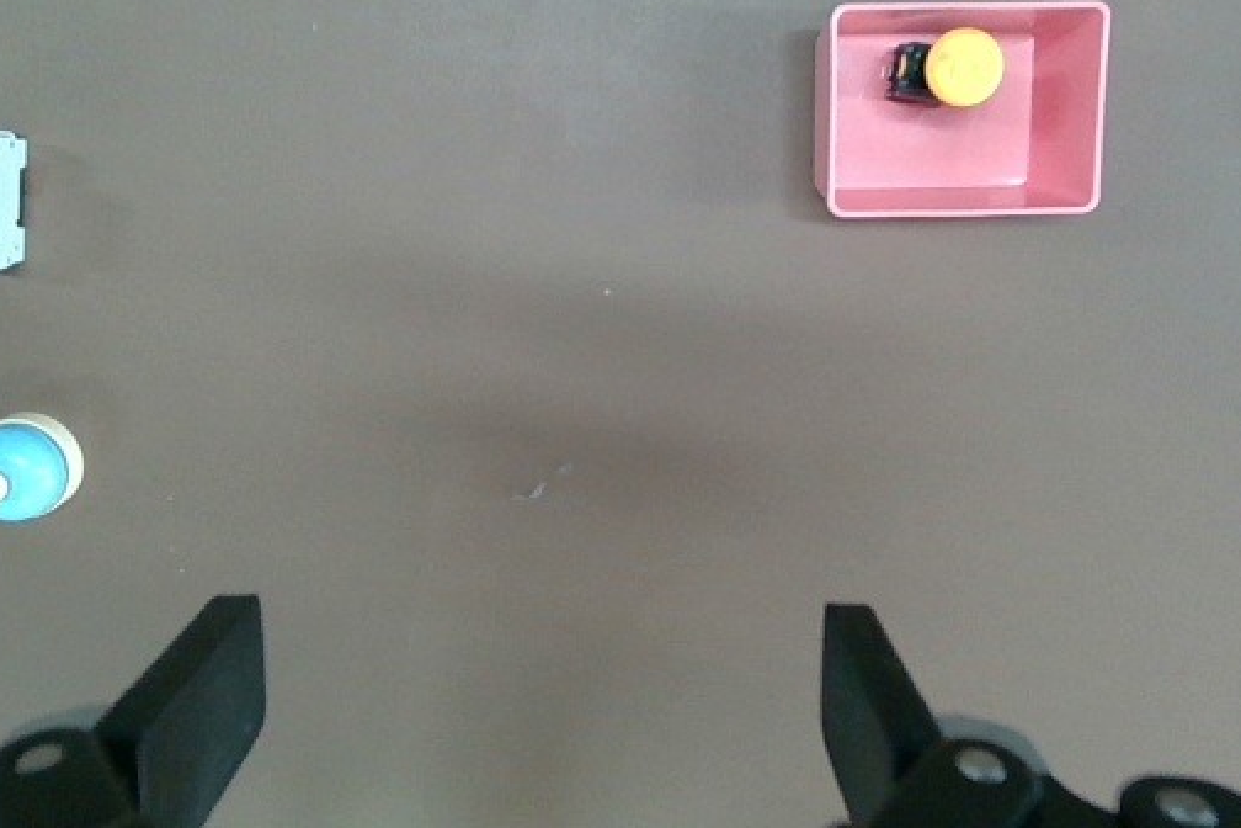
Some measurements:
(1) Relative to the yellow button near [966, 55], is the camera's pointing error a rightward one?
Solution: No.
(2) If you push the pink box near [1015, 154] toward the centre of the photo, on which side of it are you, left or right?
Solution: Right.
